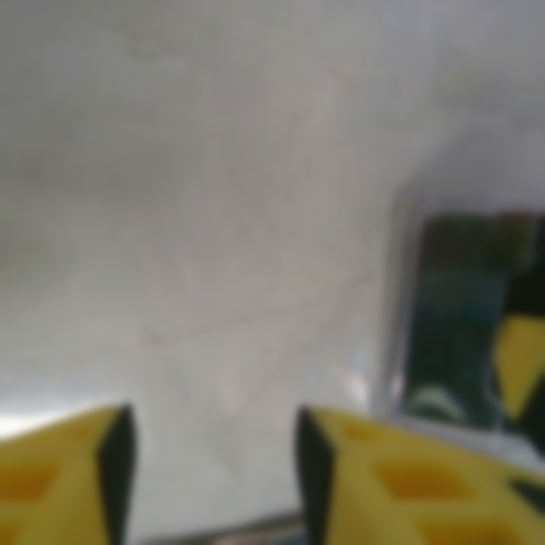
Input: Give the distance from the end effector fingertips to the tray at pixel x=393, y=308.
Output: Distance is 14.4 cm.
